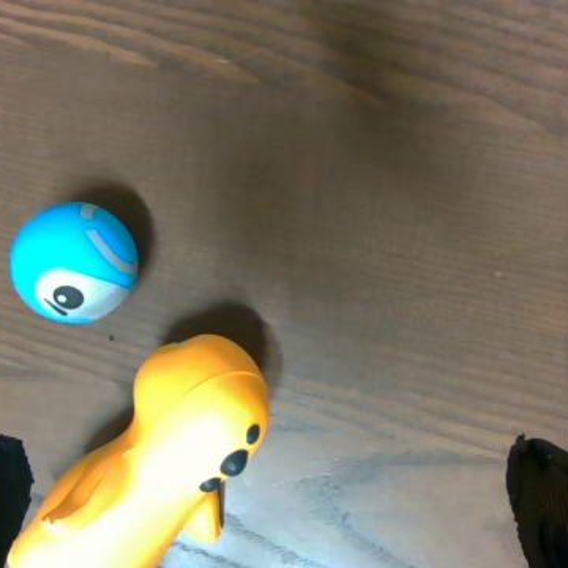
1. When a scanner sweeps this picture from top to bottom, does it reach the blue ball toy near (x=74, y=259) later than the yellow duck-like toy near (x=138, y=494)?
no
2. To blur out the yellow duck-like toy near (x=138, y=494) for privacy, which half of the image should I blur, left or right?
left
